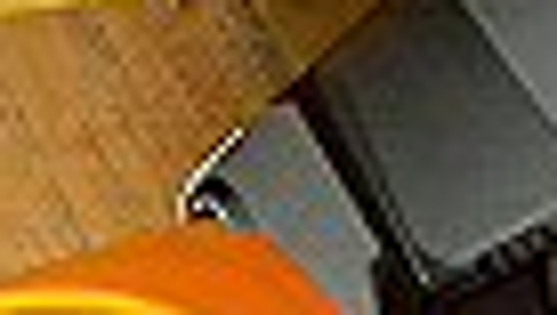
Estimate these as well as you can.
The surface at x=213, y=28 lies at roughly 1.08 m from the camera.
The wooden floor @ x=68, y=109 is farther from the camera than the surface at x=254, y=149 by 0.59 m.
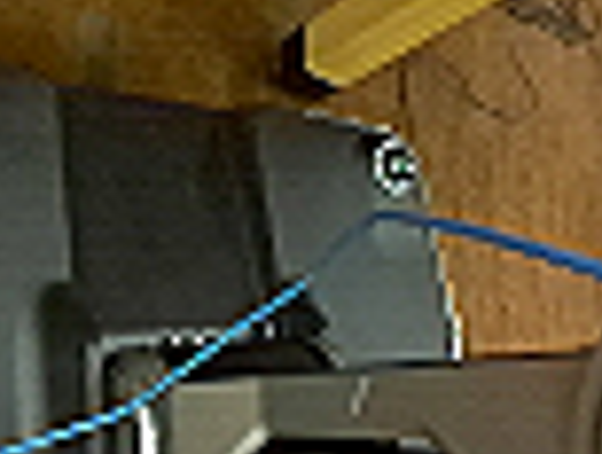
The surface at x=246, y=27 lies at roughly 1.06 m from the camera.
The surface at x=254, y=11 is farther from the camera than the surface at x=433, y=387 by 0.78 m.
